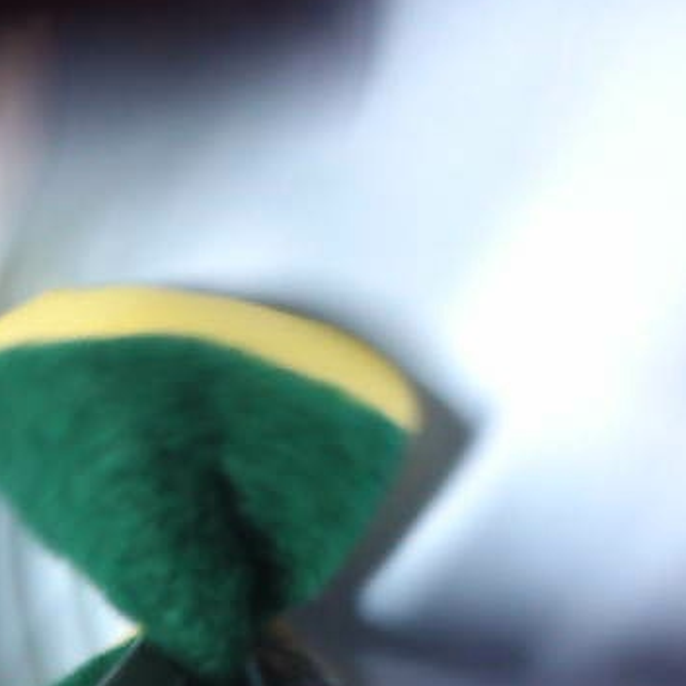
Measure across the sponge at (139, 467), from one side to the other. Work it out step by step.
True size ≈ 5.4 cm
Edge pixels: (62, 553), (282, 311)
Size in pixels = √((282 - 62)² + (553 - 311)²) = 327 px
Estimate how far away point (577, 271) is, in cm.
13.1
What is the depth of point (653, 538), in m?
0.138
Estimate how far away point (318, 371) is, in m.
0.139
